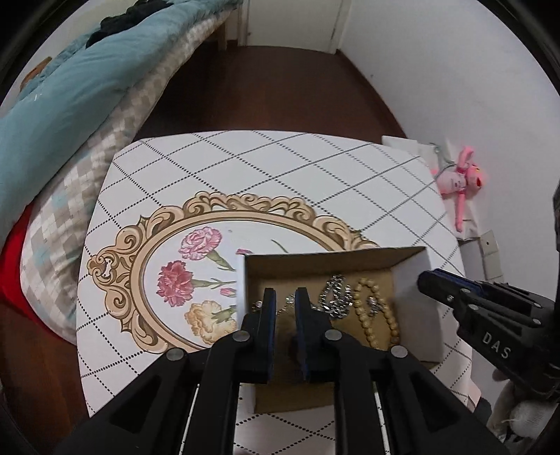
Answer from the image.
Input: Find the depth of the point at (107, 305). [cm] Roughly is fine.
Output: 18
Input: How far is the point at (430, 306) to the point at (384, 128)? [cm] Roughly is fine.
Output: 126
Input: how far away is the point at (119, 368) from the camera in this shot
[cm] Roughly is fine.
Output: 16
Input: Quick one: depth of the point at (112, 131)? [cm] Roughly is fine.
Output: 28
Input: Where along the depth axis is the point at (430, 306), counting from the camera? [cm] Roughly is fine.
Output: 17
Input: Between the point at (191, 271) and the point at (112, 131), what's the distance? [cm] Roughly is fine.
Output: 34
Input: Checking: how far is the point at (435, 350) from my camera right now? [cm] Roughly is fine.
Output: 15
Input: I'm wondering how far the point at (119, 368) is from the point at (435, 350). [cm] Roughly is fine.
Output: 34
